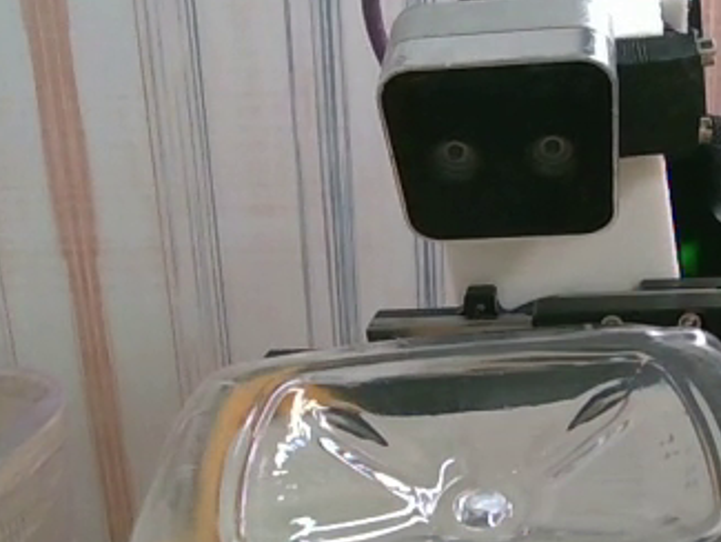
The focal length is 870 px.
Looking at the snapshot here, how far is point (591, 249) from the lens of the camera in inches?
7.55

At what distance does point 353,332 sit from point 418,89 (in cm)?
61.9

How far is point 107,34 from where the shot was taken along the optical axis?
724 mm

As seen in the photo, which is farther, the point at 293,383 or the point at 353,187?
the point at 353,187

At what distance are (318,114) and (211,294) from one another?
18.4 centimetres

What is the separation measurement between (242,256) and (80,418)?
22.2 cm

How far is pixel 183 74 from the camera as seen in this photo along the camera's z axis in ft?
2.38

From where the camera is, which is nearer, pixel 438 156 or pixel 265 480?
pixel 265 480

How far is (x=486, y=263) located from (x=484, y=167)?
0.04m

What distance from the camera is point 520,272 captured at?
201mm

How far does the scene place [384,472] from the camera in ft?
0.27

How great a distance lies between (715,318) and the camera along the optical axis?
0.547ft

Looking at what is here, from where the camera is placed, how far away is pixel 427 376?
3.65 inches

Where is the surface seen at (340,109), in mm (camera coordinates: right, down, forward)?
(-15, -131, 714)

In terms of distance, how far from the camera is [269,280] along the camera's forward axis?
2.508 feet

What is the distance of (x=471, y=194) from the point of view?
169 millimetres

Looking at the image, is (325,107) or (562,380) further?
(325,107)

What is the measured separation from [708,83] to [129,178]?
48.4 centimetres

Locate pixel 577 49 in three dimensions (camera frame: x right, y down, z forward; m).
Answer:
(0.037, -0.038, 0.143)

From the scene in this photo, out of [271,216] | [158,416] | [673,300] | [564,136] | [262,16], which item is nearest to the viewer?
[564,136]

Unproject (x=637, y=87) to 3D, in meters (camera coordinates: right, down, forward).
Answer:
(0.050, -0.033, 0.152)

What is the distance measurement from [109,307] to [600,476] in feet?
2.48

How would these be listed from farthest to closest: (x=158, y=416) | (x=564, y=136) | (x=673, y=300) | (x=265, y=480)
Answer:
1. (x=158, y=416)
2. (x=673, y=300)
3. (x=564, y=136)
4. (x=265, y=480)
